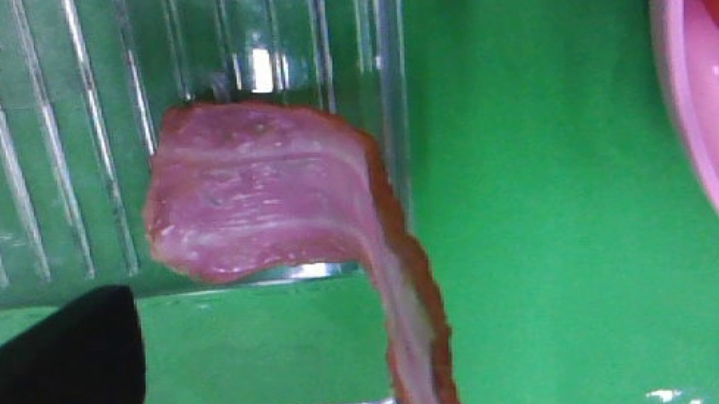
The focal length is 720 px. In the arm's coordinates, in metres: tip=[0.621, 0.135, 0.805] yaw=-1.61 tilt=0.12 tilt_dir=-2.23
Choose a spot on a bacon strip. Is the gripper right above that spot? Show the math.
Bacon strip: pixel (262, 185)
Where the gripper would land: (433, 333)
Gap right in the image: about -0.035 m
Gap up in the image: about -0.008 m, after correcting for the viewing angle (in raw pixels, the point is above the landing spot)
Image right, in the arm's axes = (cos(yaw), sin(yaw)) = (cos(-1.61), sin(-1.61)) = (-0.039, -0.999)
Image up, in the arm's axes = (-sin(yaw), cos(yaw)) = (0.999, -0.039)
Move = gap right * image right + gap up * image up = -0.035 * (-0.039, -0.999) + (-0.008) * (0.999, -0.039) = (-0.007, 0.035) m
Target = tip + move = (0.621, 0.135) + (-0.007, 0.035) = (0.614, 0.170) m
Length of the move = sqrt((-0.007)^2 + 0.035^2) = 0.036 m
Lined up (within 0.02 m)? 0.036 >= 0.02, so no
